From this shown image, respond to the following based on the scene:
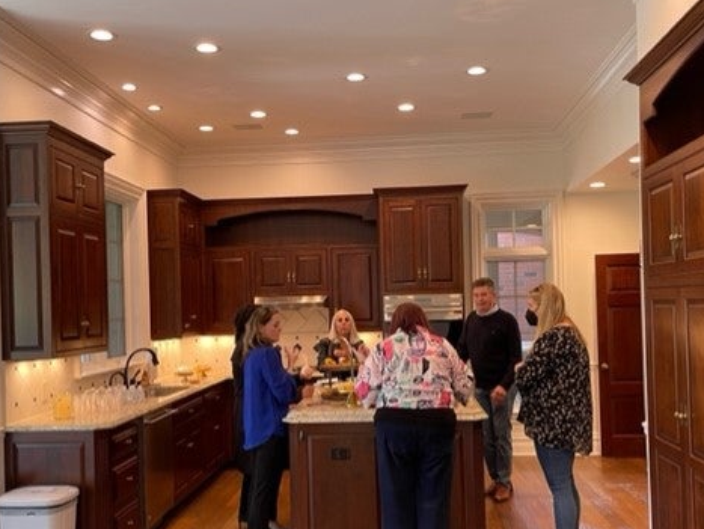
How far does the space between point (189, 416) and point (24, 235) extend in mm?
1997

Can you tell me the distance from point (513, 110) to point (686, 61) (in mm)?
3420

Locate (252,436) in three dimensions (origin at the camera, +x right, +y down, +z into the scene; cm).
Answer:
(-58, 100, 407)

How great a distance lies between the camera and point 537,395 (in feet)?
12.5

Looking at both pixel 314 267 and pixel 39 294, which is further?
pixel 314 267

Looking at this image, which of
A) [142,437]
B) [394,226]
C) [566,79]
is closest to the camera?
[142,437]

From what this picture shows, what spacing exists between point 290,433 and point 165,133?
12.2ft

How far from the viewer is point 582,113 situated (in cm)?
613

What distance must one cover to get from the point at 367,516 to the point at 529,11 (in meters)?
3.01

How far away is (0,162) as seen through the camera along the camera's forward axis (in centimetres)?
400

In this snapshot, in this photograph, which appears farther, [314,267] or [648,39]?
[314,267]

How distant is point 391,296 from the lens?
649 cm

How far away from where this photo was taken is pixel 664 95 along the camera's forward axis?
317 centimetres

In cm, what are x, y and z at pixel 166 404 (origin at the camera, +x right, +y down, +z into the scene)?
(-128, 97, 482)

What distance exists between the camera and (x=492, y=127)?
22.2 ft

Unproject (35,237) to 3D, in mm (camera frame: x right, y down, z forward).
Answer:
(-1781, -151, 3974)

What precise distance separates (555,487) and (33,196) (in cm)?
334

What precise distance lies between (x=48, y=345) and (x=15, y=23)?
185 cm

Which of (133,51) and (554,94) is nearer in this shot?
(133,51)

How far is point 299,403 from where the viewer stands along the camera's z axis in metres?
4.20

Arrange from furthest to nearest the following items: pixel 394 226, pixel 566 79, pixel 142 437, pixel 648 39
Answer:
pixel 394 226
pixel 566 79
pixel 142 437
pixel 648 39

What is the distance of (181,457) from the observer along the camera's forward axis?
5.15 metres

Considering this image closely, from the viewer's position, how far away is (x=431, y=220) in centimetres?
650
